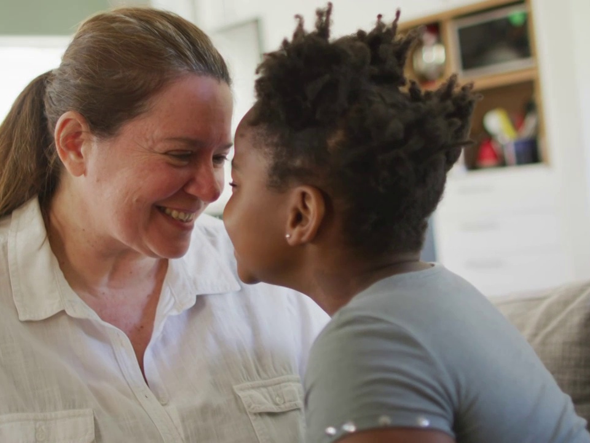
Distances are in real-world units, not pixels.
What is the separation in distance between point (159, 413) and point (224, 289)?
11.5 inches

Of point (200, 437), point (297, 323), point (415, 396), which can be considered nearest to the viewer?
point (415, 396)

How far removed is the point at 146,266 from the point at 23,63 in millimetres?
3664

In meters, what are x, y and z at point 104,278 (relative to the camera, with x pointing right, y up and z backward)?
(-0.35, -0.10, -1.42)

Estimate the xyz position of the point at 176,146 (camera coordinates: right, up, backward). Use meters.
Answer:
(-0.19, 0.12, -1.28)

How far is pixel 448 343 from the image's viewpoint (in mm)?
815

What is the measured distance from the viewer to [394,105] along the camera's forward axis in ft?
3.04

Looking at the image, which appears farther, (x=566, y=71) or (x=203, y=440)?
(x=566, y=71)

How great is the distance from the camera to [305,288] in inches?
40.3

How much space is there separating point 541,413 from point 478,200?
380 cm

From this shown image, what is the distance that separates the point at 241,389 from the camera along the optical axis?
4.42ft

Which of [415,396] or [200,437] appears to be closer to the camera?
[415,396]

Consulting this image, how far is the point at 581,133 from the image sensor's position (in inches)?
154

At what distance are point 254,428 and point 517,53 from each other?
141 inches

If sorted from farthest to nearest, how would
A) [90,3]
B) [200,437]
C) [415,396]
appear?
1. [90,3]
2. [200,437]
3. [415,396]

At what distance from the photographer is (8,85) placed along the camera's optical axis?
4.64 metres

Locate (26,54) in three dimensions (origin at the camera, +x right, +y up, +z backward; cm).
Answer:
(-163, 101, -474)

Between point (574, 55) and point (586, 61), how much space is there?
8 centimetres

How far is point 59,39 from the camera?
484 cm

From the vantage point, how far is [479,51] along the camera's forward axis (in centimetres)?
454

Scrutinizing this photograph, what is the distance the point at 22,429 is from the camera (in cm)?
119

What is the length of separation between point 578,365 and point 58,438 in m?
0.96

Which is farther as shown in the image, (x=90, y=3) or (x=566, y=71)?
(x=90, y=3)
